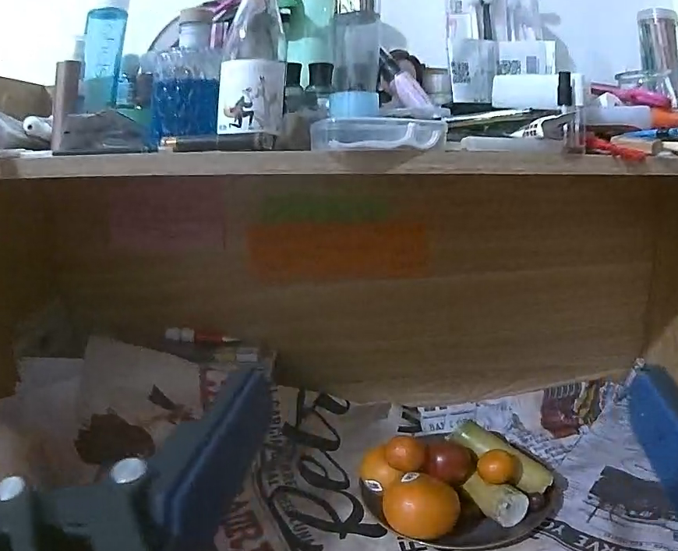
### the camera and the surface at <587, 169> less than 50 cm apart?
Yes.

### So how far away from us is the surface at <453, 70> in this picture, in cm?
Around 42.8 cm.

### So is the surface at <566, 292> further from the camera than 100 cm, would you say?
No.

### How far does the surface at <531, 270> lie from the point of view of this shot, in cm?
Around 55.3 cm.

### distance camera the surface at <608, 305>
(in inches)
Around 22.3 in.

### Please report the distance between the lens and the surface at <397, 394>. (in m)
Around 0.586 m.

